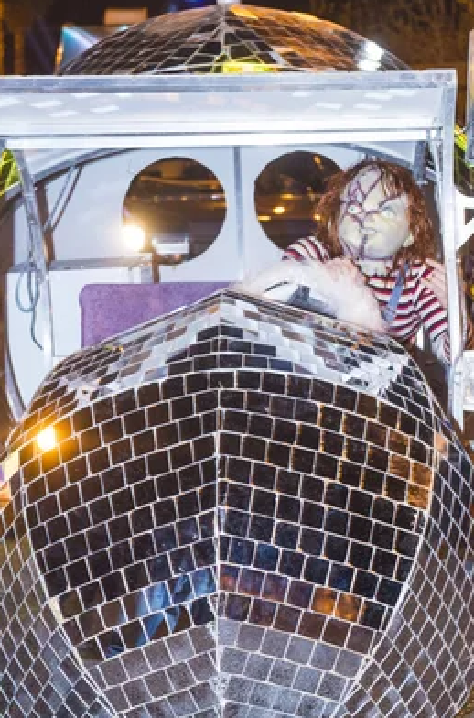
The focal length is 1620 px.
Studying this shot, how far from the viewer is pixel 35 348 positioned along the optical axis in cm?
696

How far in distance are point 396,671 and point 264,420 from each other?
693mm

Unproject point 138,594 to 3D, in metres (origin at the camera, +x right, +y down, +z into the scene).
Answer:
(-0.23, 0.55, 3.82)

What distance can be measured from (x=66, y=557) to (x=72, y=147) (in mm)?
1918

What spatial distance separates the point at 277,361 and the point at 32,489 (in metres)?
0.71

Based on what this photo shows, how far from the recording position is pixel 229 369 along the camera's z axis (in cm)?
416

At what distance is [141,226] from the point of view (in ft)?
25.6

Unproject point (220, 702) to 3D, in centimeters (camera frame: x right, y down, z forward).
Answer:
(-4, 79, 375)

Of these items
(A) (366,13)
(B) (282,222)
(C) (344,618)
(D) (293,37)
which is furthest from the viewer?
(A) (366,13)

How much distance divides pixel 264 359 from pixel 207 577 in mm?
670

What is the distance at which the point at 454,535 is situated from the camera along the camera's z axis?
4137 millimetres

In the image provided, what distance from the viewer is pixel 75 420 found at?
4.21 meters

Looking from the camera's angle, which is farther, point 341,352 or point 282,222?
point 282,222

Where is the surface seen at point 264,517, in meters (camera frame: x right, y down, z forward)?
(0.07, 0.38, 3.87)

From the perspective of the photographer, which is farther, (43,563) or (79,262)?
(79,262)

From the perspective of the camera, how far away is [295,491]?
3936 millimetres

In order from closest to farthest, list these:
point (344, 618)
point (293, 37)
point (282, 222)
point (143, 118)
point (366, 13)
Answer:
point (344, 618), point (143, 118), point (293, 37), point (282, 222), point (366, 13)

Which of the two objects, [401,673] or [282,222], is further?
[282,222]

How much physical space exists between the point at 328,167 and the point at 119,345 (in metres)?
4.75

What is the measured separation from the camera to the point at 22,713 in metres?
4.02

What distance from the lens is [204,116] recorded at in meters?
5.03

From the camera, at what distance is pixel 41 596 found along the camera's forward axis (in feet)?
12.9

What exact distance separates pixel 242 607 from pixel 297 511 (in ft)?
0.93
